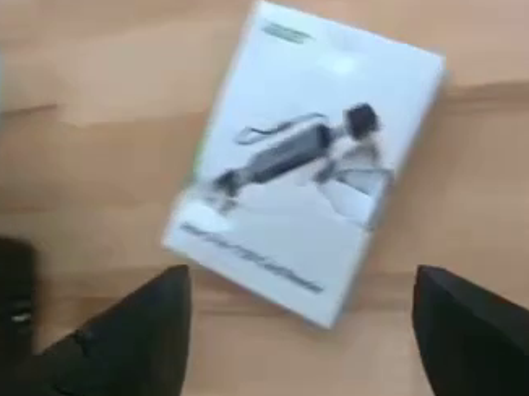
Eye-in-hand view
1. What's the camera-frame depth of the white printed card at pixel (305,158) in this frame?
~22.5 centimetres.
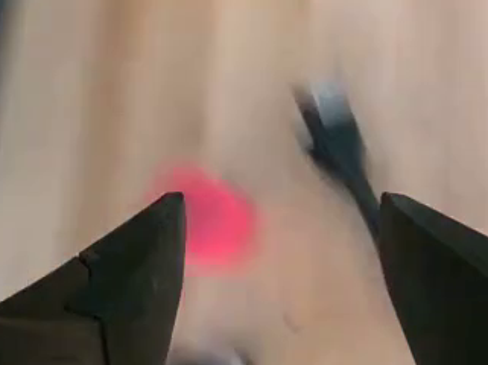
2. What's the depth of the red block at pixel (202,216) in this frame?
~19.5 centimetres.
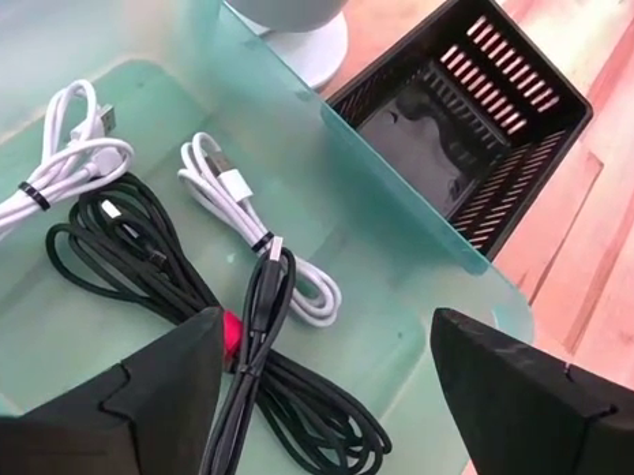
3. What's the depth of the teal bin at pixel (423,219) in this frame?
~21.0 centimetres.
